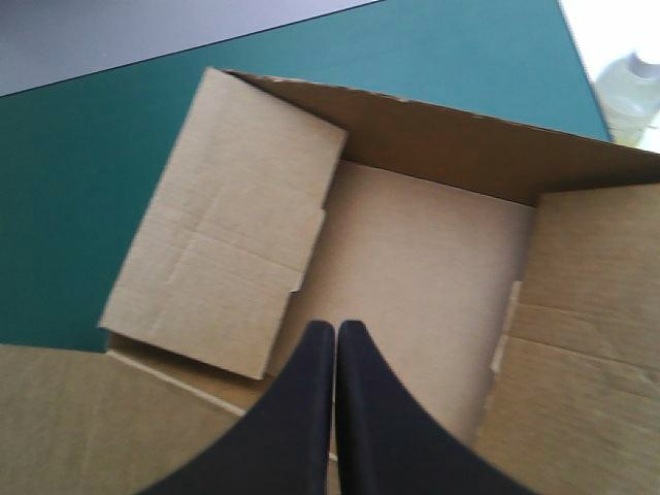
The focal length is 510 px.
Which lies at a shorter distance from the camera: the point at column 158, row 299 or the point at column 452, row 458? Answer in a sentence.
Of the point at column 158, row 299 and the point at column 452, row 458, the lower depth value goes to the point at column 452, row 458.
please estimate depth for the point at column 616, row 170
Answer in a sentence.
By my estimate, the point at column 616, row 170 is 0.285 metres from the camera.
For this image, determine the depth of the point at column 60, row 442. Answer in a sentence.
Relative to the camera, the point at column 60, row 442 sits at a depth of 0.310 metres.
what is distance of the point at column 318, row 350 to the camera
Answer in a sentence.
Along the camera's viewing axis, the point at column 318, row 350 is 0.101 metres out.
